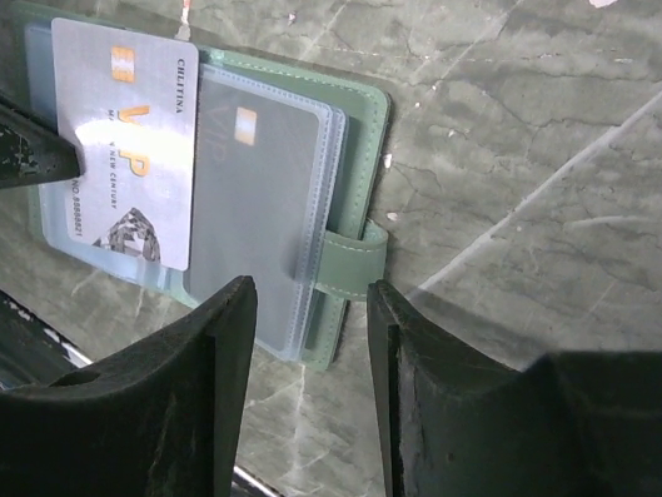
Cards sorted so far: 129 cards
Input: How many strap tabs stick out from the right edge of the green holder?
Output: There is one strap tab on the right edge.
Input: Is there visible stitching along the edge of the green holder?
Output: Yes, a line of stitching runs along its edge.
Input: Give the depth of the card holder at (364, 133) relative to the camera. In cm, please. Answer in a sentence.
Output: Along the camera's viewing axis, the card holder at (364, 133) is 14.5 centimetres out.
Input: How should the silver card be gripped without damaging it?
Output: Hold it lightly by its edges and keep it flat so that it doesn't bend or get scratched.
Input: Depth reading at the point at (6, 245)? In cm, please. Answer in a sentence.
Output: The estimated depth of the point at (6, 245) from the camera is 25.4 centimetres.
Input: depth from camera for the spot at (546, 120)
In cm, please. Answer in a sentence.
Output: The photo places the spot at (546, 120) at a depth of 12.8 centimetres.
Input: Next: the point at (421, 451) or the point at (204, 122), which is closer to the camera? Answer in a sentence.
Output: Measured from the camera, the closer of the point at (421, 451) and the point at (204, 122) is the point at (421, 451).
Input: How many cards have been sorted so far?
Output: 129 cards
